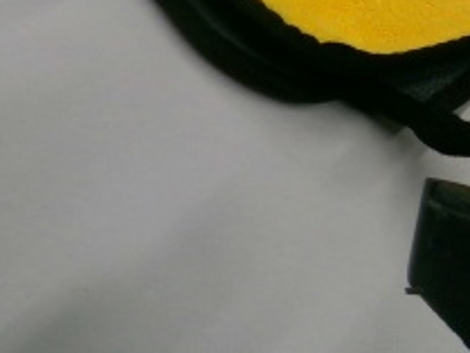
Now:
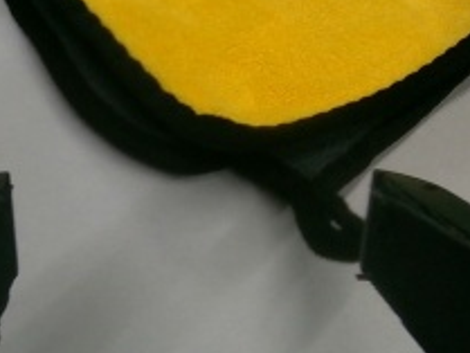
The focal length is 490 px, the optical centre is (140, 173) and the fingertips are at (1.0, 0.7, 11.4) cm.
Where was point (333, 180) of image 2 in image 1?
[445, 103]
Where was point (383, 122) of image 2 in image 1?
out of view
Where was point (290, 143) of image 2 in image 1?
[400, 74]
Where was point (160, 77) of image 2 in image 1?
[281, 14]
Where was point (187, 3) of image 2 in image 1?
out of view
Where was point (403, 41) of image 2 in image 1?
out of view
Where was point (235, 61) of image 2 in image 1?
[339, 7]
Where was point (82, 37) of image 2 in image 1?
out of view
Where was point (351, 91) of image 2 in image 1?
[450, 31]
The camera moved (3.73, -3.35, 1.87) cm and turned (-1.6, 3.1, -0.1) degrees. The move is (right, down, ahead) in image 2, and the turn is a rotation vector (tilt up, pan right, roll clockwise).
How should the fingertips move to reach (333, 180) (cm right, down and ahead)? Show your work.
Same point in image 1: (445, 103)
Lens distortion: small
Without the rotation = (445, 103) rotated by (1.6, -3.1, 0.1) degrees = (411, 92)
Shift in y = 92 − 180 = -88 px
Pixels from centre = 92 − 173 = -81 px
Depth = (focal length × move down − pixels from centre × move ahead) ÷ shift = (490 × (-3.35) − (-81) × 1.87) ÷ (-88) = (-1641.5 − (-151.47)) ÷ (-88) = -1490.03 ÷ (-88) = 16.9 cm
Right of the camera = (x − centre x) × depth ÷ focal length = (333 − 140) × 16.9 ÷ 490 = 6.7 cm
Down from the camera = (y − centre y) × depth ÷ focal length = (180 − 173) × 16.9 ÷ 490 = 0.2 cm
Offset = (right, down, depth) − fingertips = (6.7, 0.2, 16.9) − (1.0, 0.7, 11.4) = (5.7, -0.5, 5.5) cm
Is that point where the fingertips would close? no
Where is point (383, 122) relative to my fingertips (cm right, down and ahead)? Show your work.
Same point in image 1: out of view, so can't triangulate
Depth ≈ 19.7 cm
Right of the camera = (x − centre x) × depth ÷ focal length = (383 − 140) × 19.7 ÷ 490 = 9.8 cm
Down from the camera = (y − centre y) × depth ÷ focal length = (122 − 173) × 19.7 ÷ 490 = -2.1 cm
Offset = (right, down, depth) − fingertips = (9.8, -2.1, 19.7) − (1.0, 0.7, 11.4) = (8.8, -2.8, 8.3) cm
Is that point where the fingertips would close? no
